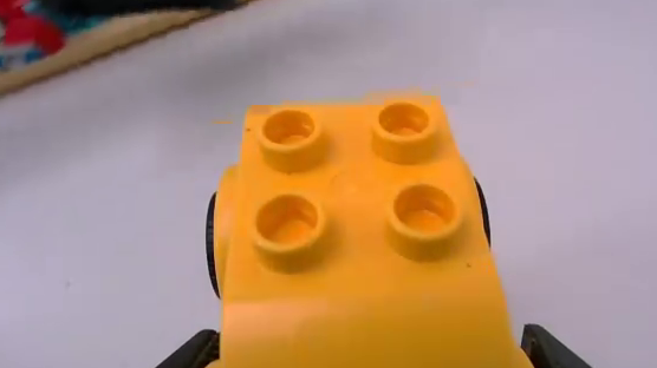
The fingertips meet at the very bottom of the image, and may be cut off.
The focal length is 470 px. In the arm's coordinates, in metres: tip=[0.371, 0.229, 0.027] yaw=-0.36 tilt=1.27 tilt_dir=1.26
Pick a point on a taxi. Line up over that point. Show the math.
Taxi: pixel (365, 287)
Going straight down, the gripper lands at: (370, 355)
Gap right in the image ≈ 0.005 m
Gap up in the image ≈ -0.009 m, after correcting for the viewing angle (in raw pixels, the point is above the landing spot)
Image right, in the arm's axes = (cos(yaw), sin(yaw)) = (cos(-0.36), sin(-0.36)) = (0.936, -0.352)
Image up, in the arm's axes = (-sin(yaw), cos(yaw)) = (0.352, 0.936)
Move = gap right · image right + gap up · image up = 0.005 · (0.936, -0.352) + (-0.009) · (0.352, 0.936) = (0.002, -0.010) m
New position = tip + move = (0.371, 0.229) + (0.002, -0.010) = (0.373, 0.219) m
Length of the move = √(0.002² + (-0.010)²) = 0.010 m
Lined up before moving (within 0.02 m)? 0.010 < 0.02, so yes
